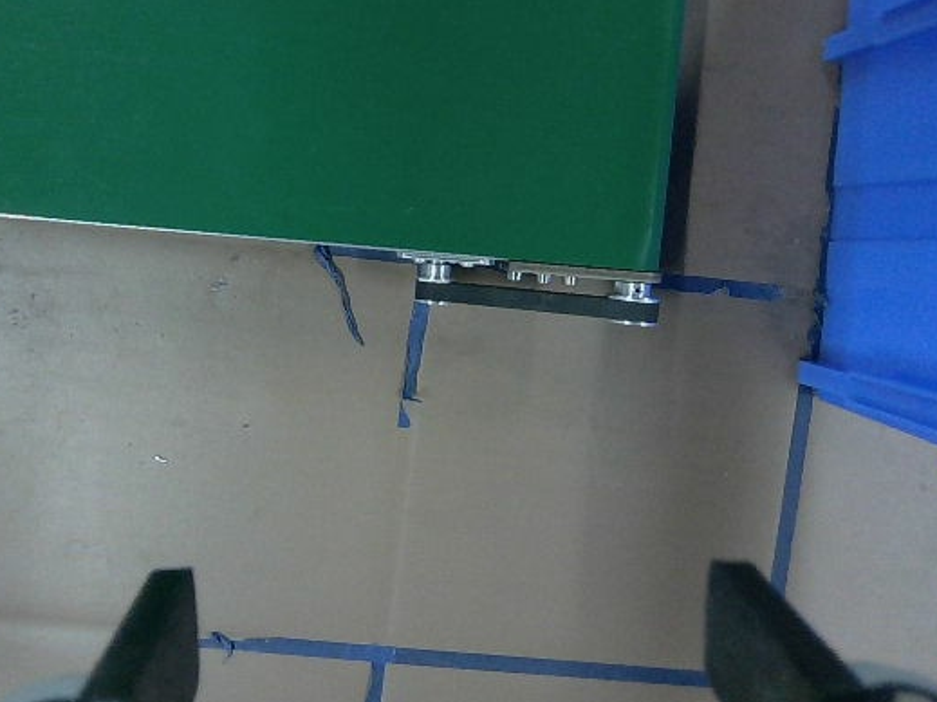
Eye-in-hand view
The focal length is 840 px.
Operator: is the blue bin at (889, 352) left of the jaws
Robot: No.
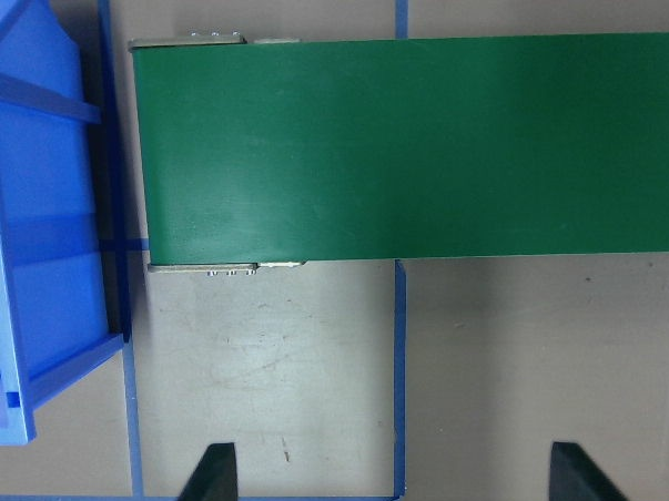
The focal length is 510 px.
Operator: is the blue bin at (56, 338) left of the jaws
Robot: Yes.
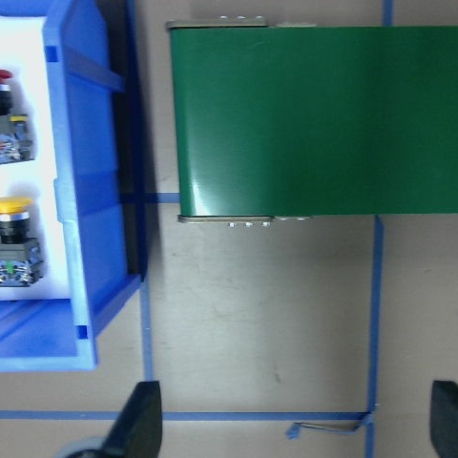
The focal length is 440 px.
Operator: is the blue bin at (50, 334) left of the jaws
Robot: Yes.
